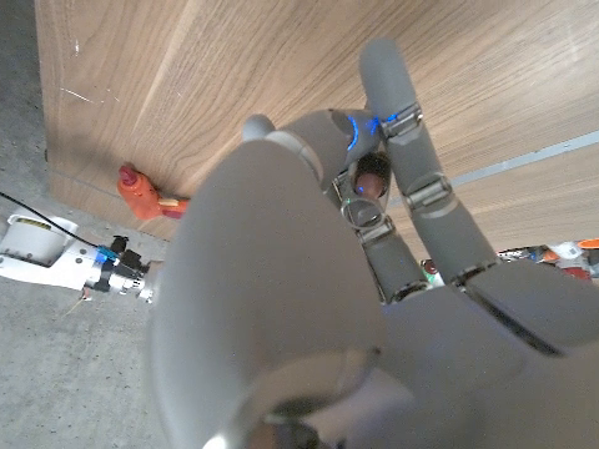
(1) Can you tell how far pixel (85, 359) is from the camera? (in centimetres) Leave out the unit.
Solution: 70.7
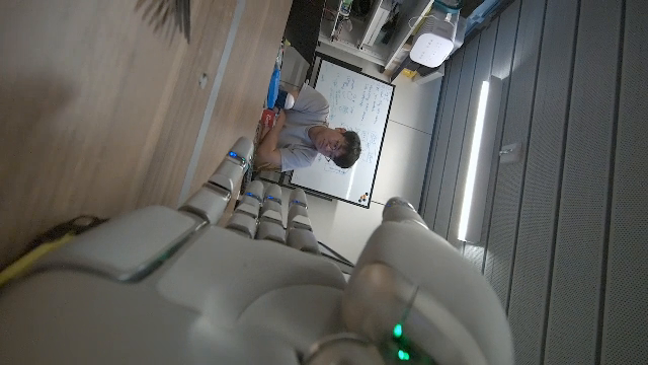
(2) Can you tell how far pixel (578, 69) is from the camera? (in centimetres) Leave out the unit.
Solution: 123.0
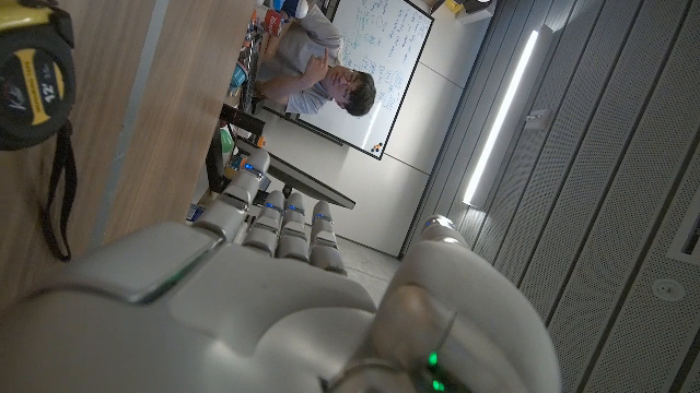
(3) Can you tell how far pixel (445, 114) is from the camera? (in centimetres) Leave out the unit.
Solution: 228.9
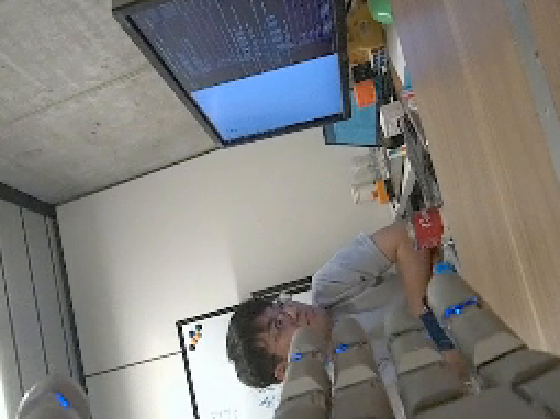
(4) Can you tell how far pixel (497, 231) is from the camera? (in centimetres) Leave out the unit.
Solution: 38.8
